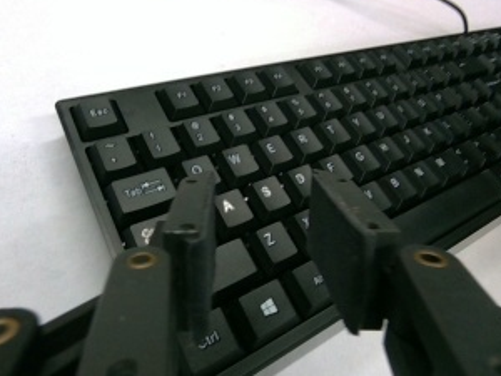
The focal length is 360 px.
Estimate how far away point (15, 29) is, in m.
0.196
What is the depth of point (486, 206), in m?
0.186
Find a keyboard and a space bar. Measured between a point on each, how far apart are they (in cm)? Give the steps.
Keyboard: pixel (404, 116), depth ≈ 20.6 cm
Space bar: pixel (451, 208), depth ≈ 17.8 cm
Gap in the image plane ≈ 5.1 cm
Depth gap = 20.6 - 17.8 = 2.8 cm
Total distance = √(gap in the image plane² + depth gap²) = √(5.1² + 2.8²) = 5.8 cm
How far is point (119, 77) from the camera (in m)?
0.195
